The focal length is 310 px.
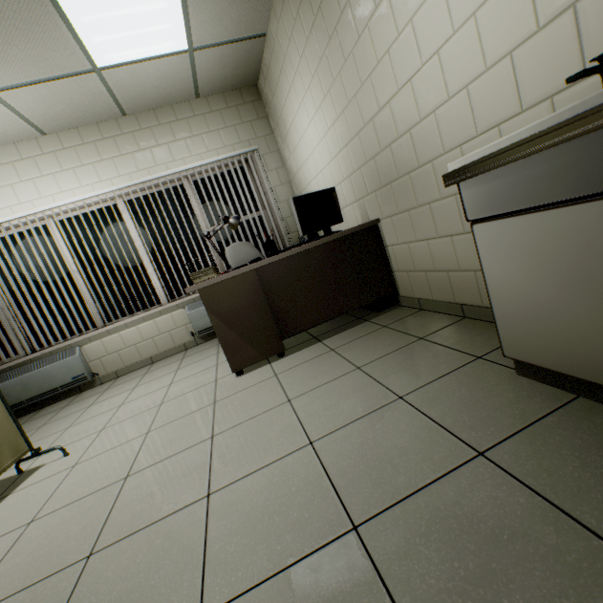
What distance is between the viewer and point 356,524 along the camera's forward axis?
974 mm

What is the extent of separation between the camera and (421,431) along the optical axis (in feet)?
4.15

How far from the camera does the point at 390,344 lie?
2.21m

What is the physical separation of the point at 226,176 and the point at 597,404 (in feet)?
14.9

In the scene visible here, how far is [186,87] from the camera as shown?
13.1 feet

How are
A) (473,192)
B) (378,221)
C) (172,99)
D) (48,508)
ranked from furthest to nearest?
(172,99) > (378,221) > (48,508) > (473,192)

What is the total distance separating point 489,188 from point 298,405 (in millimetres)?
1439

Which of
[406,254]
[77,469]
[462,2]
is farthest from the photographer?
[406,254]

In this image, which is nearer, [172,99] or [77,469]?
[77,469]

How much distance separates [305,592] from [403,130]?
2.44 meters

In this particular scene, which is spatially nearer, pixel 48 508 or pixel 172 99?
pixel 48 508

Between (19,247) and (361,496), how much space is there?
526 centimetres

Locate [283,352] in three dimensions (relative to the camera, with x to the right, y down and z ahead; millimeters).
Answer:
(-163, 460, 2781)

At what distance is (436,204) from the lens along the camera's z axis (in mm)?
2075

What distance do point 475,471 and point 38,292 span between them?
5.36 m

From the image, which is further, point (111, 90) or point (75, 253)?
point (75, 253)

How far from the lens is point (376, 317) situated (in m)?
2.92

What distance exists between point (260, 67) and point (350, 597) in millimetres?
5208

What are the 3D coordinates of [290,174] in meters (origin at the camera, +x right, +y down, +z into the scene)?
(-0.16, -1.93, 4.64)

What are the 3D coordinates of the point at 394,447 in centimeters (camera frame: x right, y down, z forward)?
(38, 59, 123)

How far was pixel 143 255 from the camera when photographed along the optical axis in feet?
14.2

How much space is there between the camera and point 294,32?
296 cm

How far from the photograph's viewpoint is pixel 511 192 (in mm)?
1052
